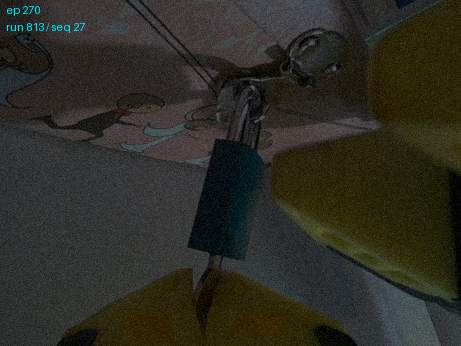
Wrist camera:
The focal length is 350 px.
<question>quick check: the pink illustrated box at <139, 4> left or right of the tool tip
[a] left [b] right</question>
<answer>[a] left</answer>
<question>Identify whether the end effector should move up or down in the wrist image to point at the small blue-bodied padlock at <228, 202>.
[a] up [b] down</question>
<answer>[a] up</answer>
